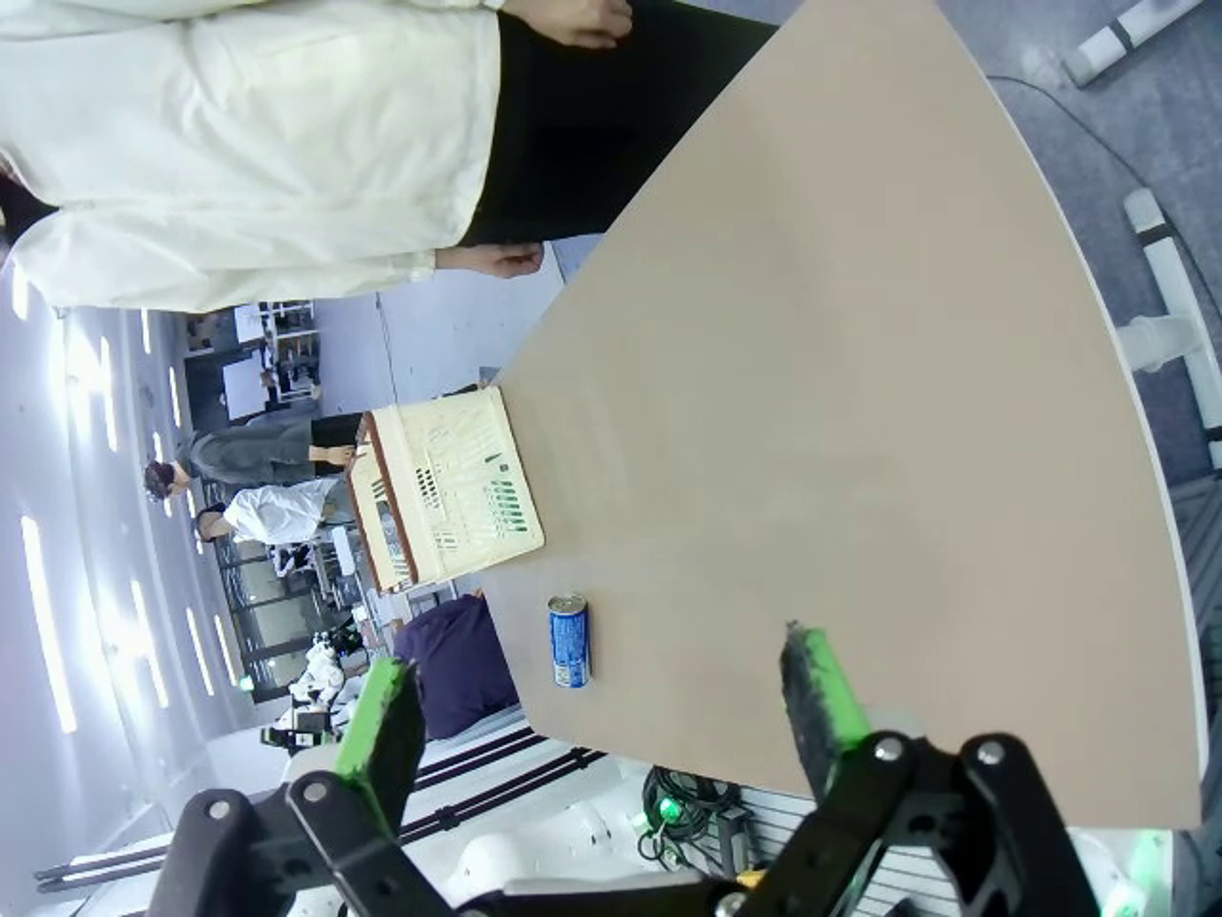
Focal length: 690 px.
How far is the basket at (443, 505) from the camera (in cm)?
99.6
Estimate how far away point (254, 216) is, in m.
0.636
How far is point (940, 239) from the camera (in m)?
0.375
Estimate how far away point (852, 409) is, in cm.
47.3
